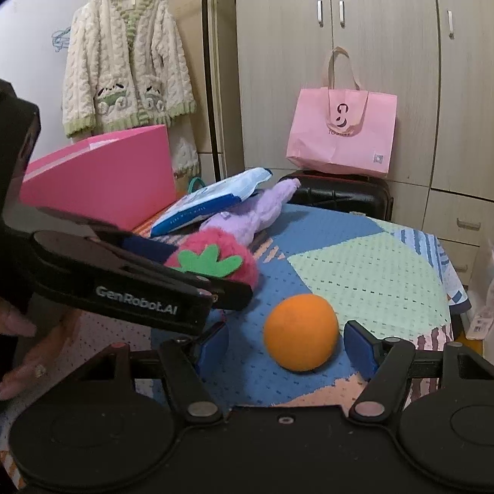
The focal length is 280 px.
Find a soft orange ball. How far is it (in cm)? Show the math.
Location: (301, 326)
Opposite edges: (267, 350), (336, 316)
Span in the image = sqrt((336 - 267)^2 + (350 - 316)^2) = 77 px
Actual span: about 4.0 cm
Depth = focal length * actual span / span in the image = 280 * 4.0 / 77 = 14.5 cm
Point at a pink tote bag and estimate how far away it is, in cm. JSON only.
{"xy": [342, 131], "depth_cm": 76.1}
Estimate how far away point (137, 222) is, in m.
0.31
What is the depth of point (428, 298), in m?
0.20
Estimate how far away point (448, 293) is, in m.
0.35
